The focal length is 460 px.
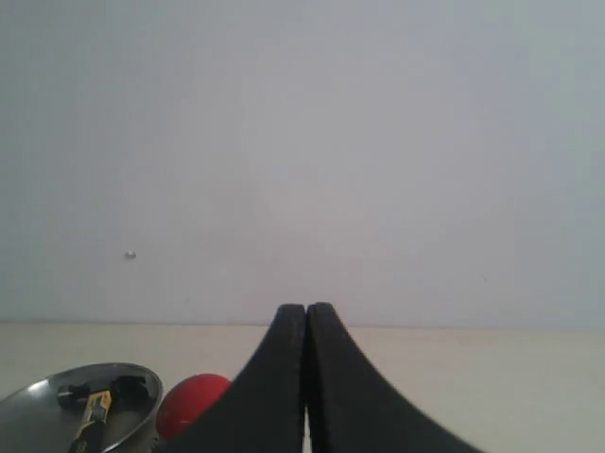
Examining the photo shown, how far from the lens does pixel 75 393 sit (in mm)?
590

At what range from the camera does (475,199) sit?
0.652m

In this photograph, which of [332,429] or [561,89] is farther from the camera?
[561,89]

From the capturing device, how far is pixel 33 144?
751 mm

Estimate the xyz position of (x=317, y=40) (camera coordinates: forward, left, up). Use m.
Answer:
(0.633, -0.022, 0.229)

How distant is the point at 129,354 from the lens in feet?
2.313

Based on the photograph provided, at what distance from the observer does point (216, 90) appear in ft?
2.218

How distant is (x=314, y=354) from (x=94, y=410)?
53.0 cm

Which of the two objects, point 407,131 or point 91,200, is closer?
point 407,131

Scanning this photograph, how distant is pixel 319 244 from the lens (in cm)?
71.0

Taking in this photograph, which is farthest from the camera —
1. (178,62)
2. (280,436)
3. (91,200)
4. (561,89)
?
(91,200)

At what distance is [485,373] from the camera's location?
1.921ft

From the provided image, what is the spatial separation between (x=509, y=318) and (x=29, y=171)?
784 millimetres

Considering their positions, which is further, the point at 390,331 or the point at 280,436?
the point at 390,331

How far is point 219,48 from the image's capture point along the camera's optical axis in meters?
0.659

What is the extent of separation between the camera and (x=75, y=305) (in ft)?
2.694

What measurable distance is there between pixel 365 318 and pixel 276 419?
0.685m

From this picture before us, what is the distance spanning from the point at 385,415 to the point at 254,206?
0.649 meters

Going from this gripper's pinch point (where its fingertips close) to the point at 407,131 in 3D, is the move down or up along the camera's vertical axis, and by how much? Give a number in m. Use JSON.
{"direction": "up", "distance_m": 0.141}

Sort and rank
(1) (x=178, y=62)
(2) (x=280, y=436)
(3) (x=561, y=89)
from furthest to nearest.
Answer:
(1) (x=178, y=62) → (3) (x=561, y=89) → (2) (x=280, y=436)

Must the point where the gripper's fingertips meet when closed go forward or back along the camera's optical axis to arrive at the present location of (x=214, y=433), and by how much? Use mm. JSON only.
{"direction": "back", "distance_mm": 55}

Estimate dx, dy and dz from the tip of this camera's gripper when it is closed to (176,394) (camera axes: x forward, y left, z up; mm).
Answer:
(348, 126, -152)

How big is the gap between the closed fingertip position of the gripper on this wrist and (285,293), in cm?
63.2

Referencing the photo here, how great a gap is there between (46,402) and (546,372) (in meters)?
0.622

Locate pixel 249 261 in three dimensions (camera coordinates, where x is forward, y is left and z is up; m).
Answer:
(0.740, 0.083, -0.084)

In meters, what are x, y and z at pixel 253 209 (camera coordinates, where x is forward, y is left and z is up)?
(0.715, 0.073, -0.002)

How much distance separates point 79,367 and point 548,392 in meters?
0.599
